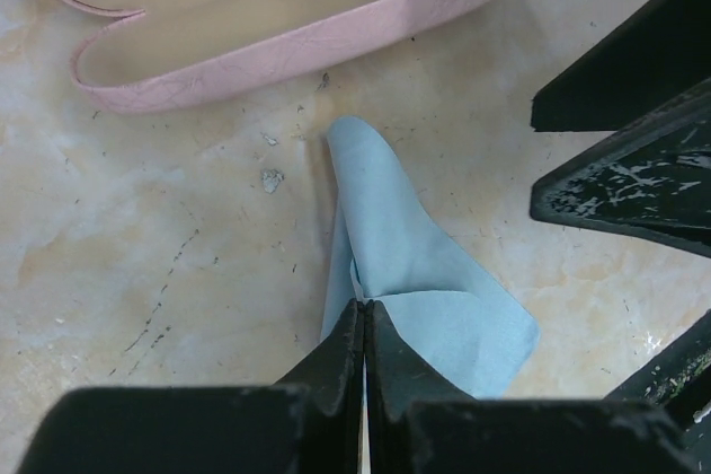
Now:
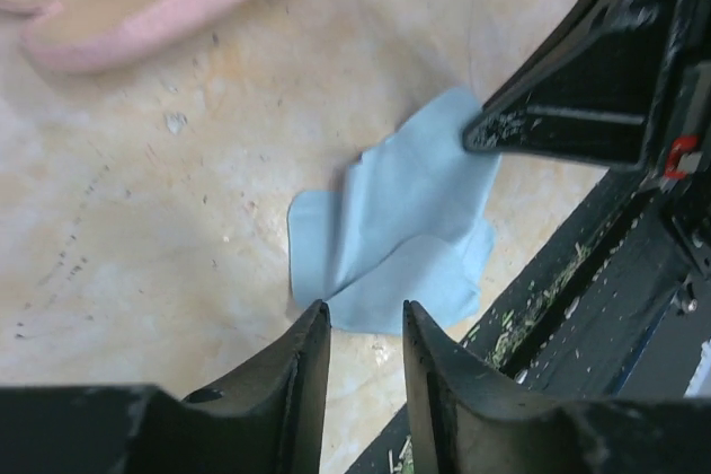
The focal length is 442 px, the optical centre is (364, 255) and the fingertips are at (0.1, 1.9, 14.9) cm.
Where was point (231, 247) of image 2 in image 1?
[315, 321]
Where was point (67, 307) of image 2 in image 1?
[149, 374]
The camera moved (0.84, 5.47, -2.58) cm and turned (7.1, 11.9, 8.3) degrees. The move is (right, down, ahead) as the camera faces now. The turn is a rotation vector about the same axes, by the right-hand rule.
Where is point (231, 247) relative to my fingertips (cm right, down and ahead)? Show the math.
Same point in image 1: (315, 321)
Lens distortion: small
Without the rotation = (315, 321) rotated by (-7.1, -11.9, -8.3) degrees = (231, 397)
Disparity in y = 397 - 247 = 150 px
Pixels from centre = 397 - 255 = 142 px
Depth = (focal length * move down - pixels from centre * move ahead) / disparity = (442 * 5.47 - 142 * (-2.58)) / 150 = (2417.74 - (-366.36)) / 150 = 2784.1 / 150 = 18.6 cm
Right of the camera = (x - centre x) * depth / focal length = (231 - 364) * 18.6 / 442 = -5.6 cm
Down from the camera = (y - centre y) * depth / focal length = (247 - 255) * 18.6 / 442 = -0.3 cm
Offset = (right, down, depth) - fingertips = (-5.6, -0.3, 18.6) - (0.1, 1.9, 14.9) = (-5.7, -2.2, 3.7) cm
Is that point where the fingertips would close? no
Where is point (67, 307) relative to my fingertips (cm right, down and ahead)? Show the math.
Same point in image 1: (149, 374)
Lens distortion: small
Without the rotation = (149, 374) rotated by (-7.1, -11.9, -8.3) degrees = (34, 500)
Disparity in y = 500 - 307 = 193 px
Pixels from centre = 500 - 255 = 245 px
Depth = (focal length * move down - pixels from centre * move ahead) / disparity = (442 * 5.47 - 245 * (-2.58)) / 193 = (2417.74 - (-632.1)) / 193 = 3049.84 / 193 = 15.8 cm
Right of the camera ~ -10.8 cm
Down from the camera ~ 1.9 cm
Offset = (right, down, depth) - fingertips = (-10.8, 1.9, 15.8) - (0.1, 1.9, 14.9) = (-10.9, 0.0, 0.9) cm
Is that point where the fingertips would close? no
